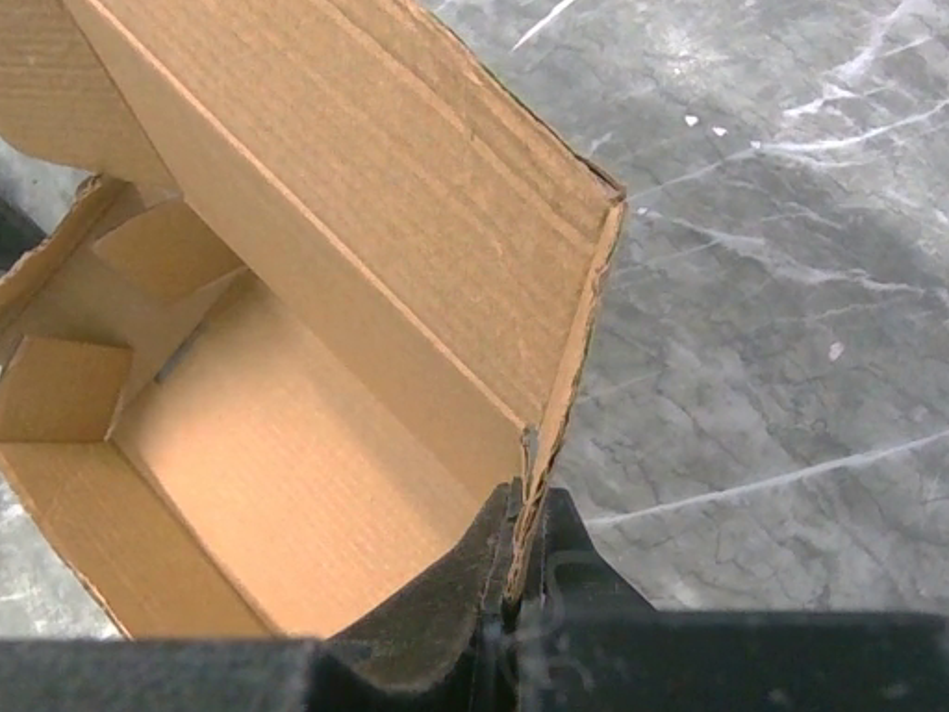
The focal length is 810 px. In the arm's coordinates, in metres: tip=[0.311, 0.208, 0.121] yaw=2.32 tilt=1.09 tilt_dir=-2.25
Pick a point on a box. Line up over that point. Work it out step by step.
Box: at (288, 138)
Where the gripper would land: (643, 531)
Error right in the picture ≈ -0.043 m
Error up in the picture ≈ 0.068 m
Picture right, in the arm's axes = (cos(yaw), sin(yaw)) = (cos(2.32), sin(2.32)) = (-0.681, 0.732)
Picture up, in the arm's axes = (-sin(yaw), cos(yaw)) = (-0.732, -0.681)
Move = error right × picture right + error up × picture up = -0.043 × (-0.681, 0.732) + 0.068 × (-0.732, -0.681) = (-0.020, -0.078) m
Goal = tip + move = (0.311, 0.208) + (-0.020, -0.078) = (0.291, 0.130) m
Length of the move = √((-0.020)² + (-0.078)²) = 0.081 m
Lined up before the move (within 0.02 m)? 0.081 ≥ 0.02, so no
